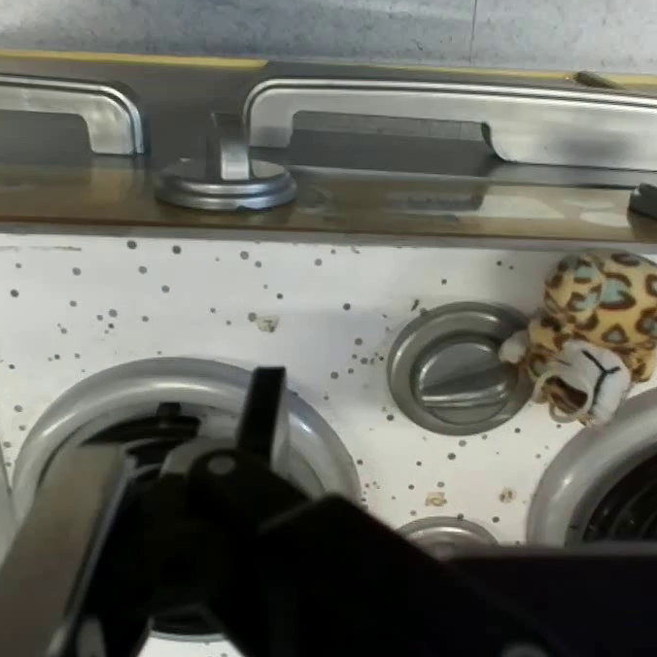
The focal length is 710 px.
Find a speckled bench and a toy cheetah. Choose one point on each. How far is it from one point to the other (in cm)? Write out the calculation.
Speckled bench: at (312, 296), depth ≈ 24.4 cm
Toy cheetah: at (620, 311), depth ≈ 21.4 cm
Gap across the image ≈ 9.5 cm
Depth gap = 24.4 − 21.4 = 3.0 cm
Distance = √(gap across the image² + depth gap²) = √(9.5² + 3.0²) = 10.0 cm
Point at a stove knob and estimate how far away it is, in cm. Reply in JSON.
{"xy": [457, 381], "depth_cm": 25.2}
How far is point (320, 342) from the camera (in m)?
0.251
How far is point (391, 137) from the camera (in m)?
0.386
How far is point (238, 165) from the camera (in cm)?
26.2
